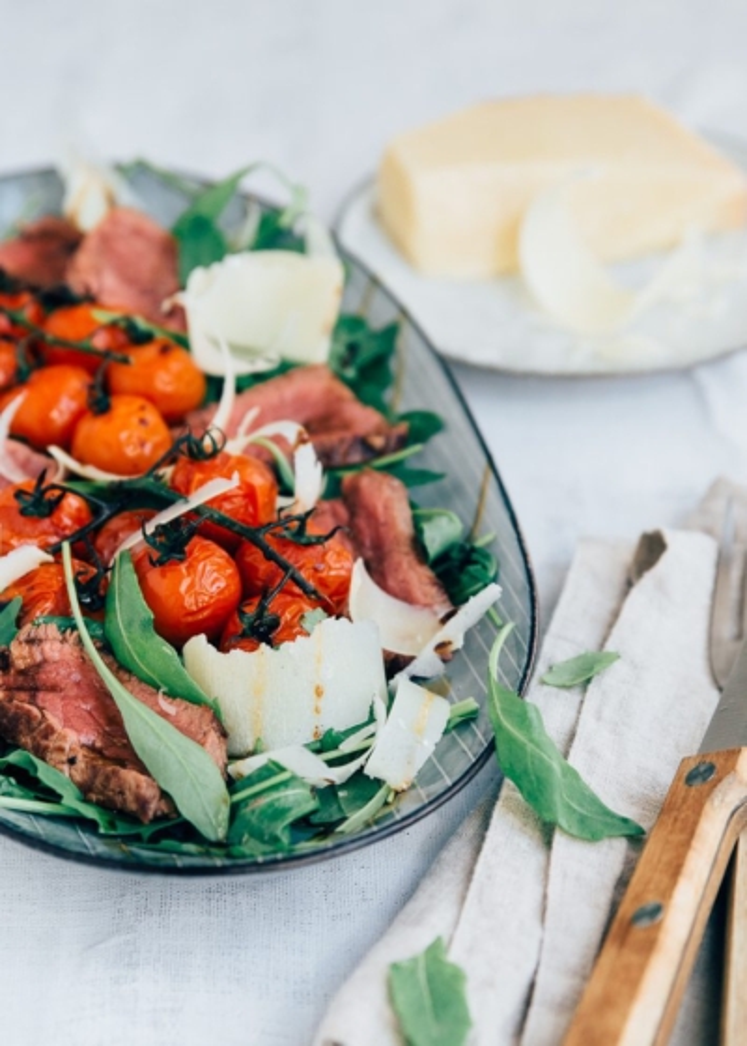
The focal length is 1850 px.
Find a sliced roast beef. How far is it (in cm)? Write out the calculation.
Position in the image: (316, 415)
Edges: (195, 411), (406, 438)
Size in the image = √((406 − 195)² + (438 − 411)²) = 213 px
Actual size ≈ 7.1 cm
Depth = focal length × actual size / size in the image = 1850 × 7.1 / 213 = 61.7 cm
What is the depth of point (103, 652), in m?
0.511
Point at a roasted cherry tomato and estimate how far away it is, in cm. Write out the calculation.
Position in the image: (307, 561)
Edges: (236, 561), (352, 572)
Size in the image = √((352 − 236)² + (572 − 561)²) = 117 px
Actual size ≈ 3.4 cm
Depth = focal length × actual size / size in the image = 1850 × 3.4 / 117 = 53.8 cm
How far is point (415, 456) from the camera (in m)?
0.621
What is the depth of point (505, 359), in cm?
69.0
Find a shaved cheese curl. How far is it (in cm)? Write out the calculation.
Position in the image: (408, 735)
Edges: (387, 783), (428, 690)
Size in the image = √((428 − 387)² + (783 − 690)²) = 102 px
Actual size ≈ 2.7 cm
Depth = focal length × actual size / size in the image = 1850 × 2.7 / 102 = 49.0 cm
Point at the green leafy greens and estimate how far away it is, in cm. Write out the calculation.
Position in the image: (163, 740)
Edges: (62, 546), (223, 837)
Size in the image = √((223 − 62)² + (837 − 546)²) = 333 px
Actual size ≈ 8.5 cm
Depth = focal length × actual size / size in the image = 1850 × 8.5 / 333 = 47.2 cm
